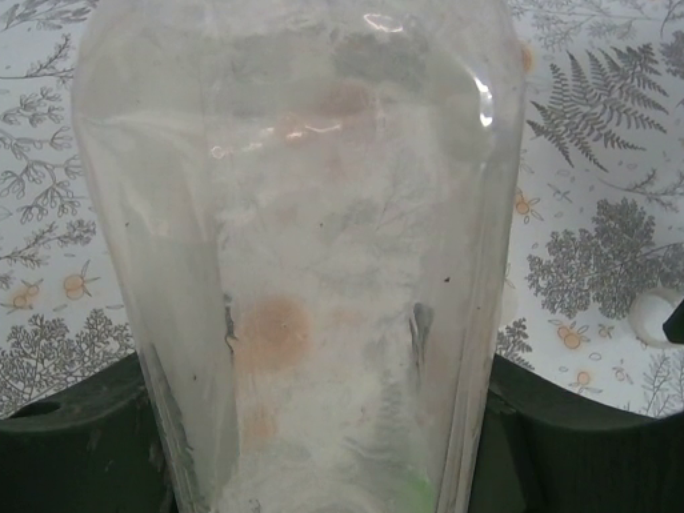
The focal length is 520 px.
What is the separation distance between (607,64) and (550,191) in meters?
0.14

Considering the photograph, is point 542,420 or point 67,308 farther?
point 67,308

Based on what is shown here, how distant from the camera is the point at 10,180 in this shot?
0.32 metres

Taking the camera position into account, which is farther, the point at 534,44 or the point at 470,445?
the point at 534,44

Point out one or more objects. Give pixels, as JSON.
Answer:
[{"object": "clear bottle", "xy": [310, 192]}]

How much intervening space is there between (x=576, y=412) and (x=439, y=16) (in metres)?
0.37

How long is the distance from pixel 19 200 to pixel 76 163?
4.1cm

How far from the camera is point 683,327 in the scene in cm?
31.6

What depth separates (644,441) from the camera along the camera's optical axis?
44 millimetres

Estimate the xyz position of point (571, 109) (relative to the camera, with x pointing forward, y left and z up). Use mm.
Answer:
(416, -180, 116)

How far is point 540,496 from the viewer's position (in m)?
0.06

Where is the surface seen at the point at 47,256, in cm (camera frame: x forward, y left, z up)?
(30.4, 17.7, 0.0)

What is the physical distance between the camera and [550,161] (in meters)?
0.40

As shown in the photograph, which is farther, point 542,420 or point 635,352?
point 635,352

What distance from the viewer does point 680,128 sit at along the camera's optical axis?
1.412 feet

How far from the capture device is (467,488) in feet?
0.30

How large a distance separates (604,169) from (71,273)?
1.252 feet

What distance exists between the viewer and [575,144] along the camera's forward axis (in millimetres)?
405
